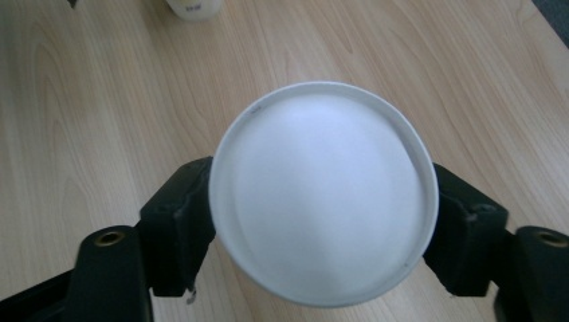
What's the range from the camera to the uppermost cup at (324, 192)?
78 millimetres.
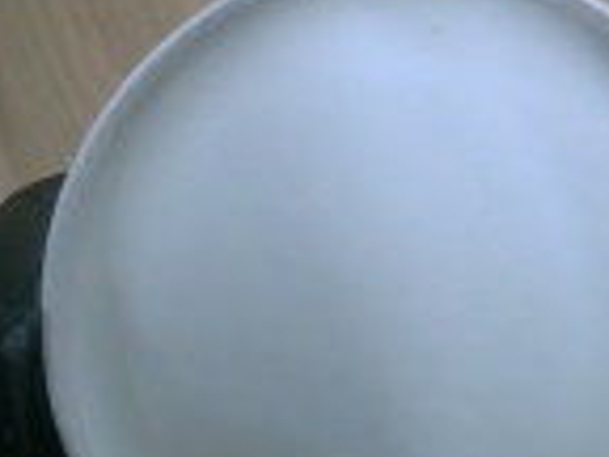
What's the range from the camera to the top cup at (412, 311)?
77 millimetres.
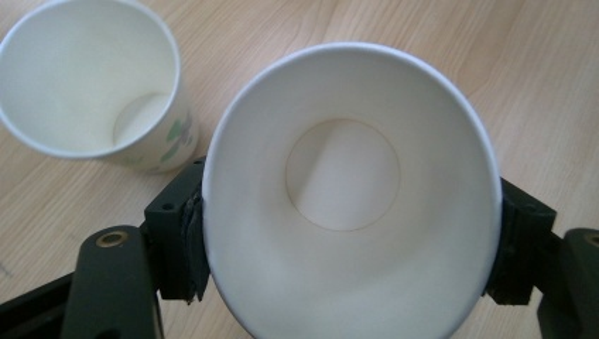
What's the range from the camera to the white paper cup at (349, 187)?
125 millimetres.
